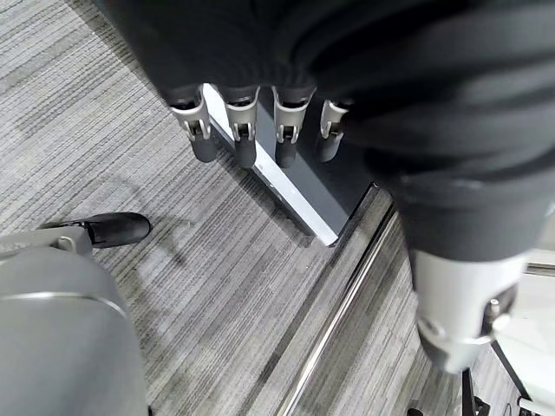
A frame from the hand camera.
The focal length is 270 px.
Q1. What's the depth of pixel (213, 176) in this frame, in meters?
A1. 0.659 meters

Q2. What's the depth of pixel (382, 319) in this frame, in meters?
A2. 0.971 meters

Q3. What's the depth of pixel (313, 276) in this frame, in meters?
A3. 0.815 meters

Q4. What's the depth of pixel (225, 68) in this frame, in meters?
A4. 0.074 meters

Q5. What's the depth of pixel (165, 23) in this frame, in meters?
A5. 0.060 meters

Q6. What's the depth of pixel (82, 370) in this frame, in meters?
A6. 0.109 meters

